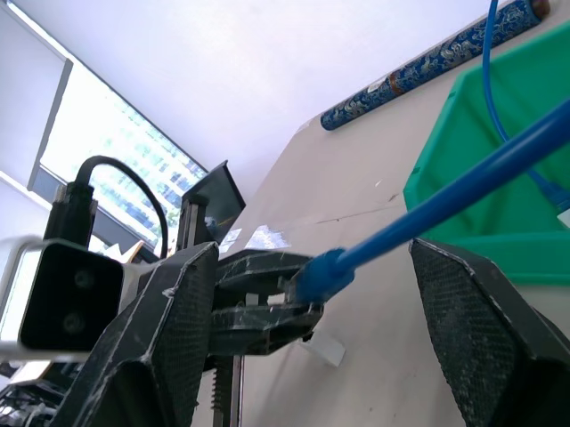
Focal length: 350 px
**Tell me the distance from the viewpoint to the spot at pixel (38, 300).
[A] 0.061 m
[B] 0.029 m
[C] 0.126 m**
C

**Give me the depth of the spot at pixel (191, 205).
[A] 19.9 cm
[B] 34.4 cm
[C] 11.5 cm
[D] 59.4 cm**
A

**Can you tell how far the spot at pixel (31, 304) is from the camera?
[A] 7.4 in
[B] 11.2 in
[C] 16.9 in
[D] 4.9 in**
D

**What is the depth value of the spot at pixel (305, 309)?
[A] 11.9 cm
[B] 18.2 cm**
A

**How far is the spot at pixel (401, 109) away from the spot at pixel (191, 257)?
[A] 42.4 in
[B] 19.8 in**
B

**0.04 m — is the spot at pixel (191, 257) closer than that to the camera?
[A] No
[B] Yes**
A

